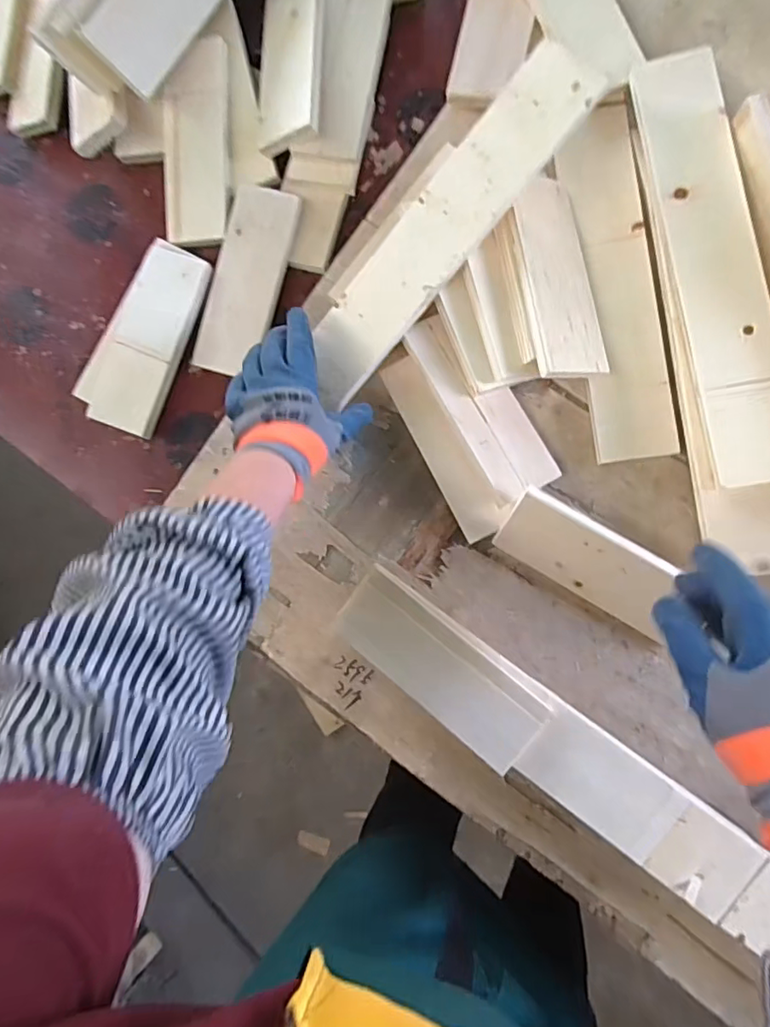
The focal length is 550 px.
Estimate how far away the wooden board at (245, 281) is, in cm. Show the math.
Edges: (271, 188), (219, 374)
Physical size ≈ 20.7 cm
Size in the image = √((271 - 219)² + (374 - 188)²) = 193 px
Depth = focal length × physical size / size in the image = 550 × 20.7 / 193 = 59.0 cm
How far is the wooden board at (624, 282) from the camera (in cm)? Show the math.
Edges: (587, 119), (640, 460)
Physical size ≈ 33.4 cm
Size in the image = √((640 - 587)² + (460 - 119)²) = 345 px
Depth = focal length × physical size / size in the image = 550 × 33.4 / 345 = 53.2 cm
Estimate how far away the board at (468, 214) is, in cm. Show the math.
Edges: (578, 62), (319, 378)
Physical size ≈ 37.6 cm
Size in the image = √((578 - 319)² + (378 - 62)²) = 409 px
Depth = focal length × physical size / size in the image = 550 × 37.6 / 409 = 50.6 cm
